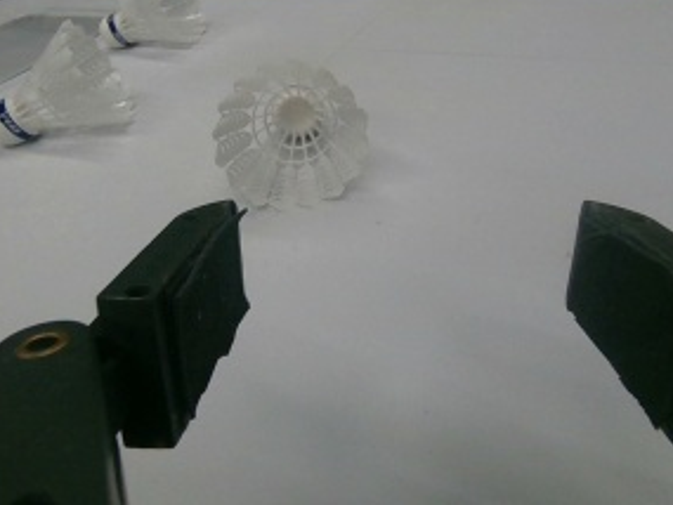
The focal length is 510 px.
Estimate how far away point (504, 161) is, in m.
0.237
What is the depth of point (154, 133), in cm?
29.6
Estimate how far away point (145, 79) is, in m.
0.362
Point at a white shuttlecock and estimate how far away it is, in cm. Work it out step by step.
Location: (291, 128)
Edges: (213, 135), (364, 135)
Span in pixels = 364 - 213 = 151 px
Physical span ≈ 6.3 cm
Depth = focal length × physical span / span in pixels = 510 × 6.3 / 151 = 21.3 cm
